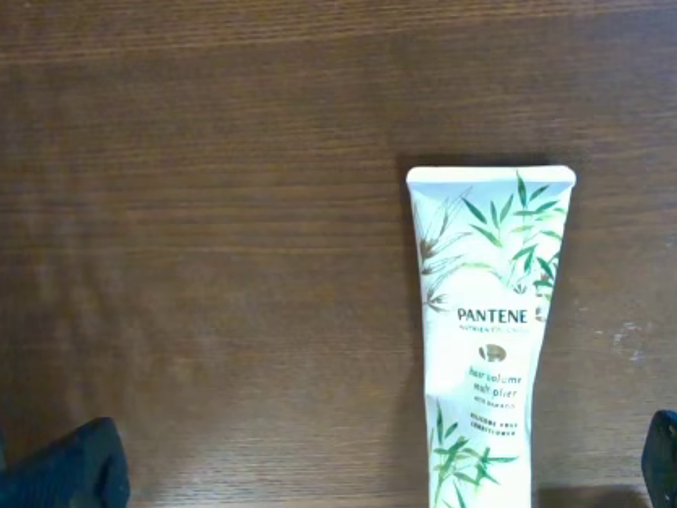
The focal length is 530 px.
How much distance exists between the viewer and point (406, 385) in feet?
0.91

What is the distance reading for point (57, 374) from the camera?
310 millimetres

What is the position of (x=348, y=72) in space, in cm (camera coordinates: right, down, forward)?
(0.5, -8.8, 25.5)

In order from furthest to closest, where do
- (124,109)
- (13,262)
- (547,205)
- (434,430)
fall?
(13,262) > (124,109) > (434,430) > (547,205)

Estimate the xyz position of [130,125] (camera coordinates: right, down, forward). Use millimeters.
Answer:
(-105, -65, 279)

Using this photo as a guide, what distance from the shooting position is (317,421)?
0.29m

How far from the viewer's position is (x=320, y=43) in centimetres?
25.5

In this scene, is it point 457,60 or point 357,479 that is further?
point 357,479

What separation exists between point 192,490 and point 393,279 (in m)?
0.17

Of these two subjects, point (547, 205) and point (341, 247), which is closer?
point (547, 205)

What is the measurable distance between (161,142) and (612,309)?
0.797ft

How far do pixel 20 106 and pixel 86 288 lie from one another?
3.92 inches

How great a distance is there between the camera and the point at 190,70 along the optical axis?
0.27m

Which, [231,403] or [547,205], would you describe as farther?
[231,403]

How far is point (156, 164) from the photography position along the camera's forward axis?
0.28 metres

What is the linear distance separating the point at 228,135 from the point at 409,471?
202 millimetres

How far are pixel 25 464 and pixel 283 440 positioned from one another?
0.751 ft

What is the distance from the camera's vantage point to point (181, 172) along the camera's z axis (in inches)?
10.95

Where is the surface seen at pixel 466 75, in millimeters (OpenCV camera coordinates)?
(61, -85, 246)

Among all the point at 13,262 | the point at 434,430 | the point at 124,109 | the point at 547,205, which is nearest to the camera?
the point at 547,205

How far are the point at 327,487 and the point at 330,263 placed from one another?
12.7 cm

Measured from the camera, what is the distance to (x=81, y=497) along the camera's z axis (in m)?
0.09

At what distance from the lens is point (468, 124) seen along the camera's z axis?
9.81 inches
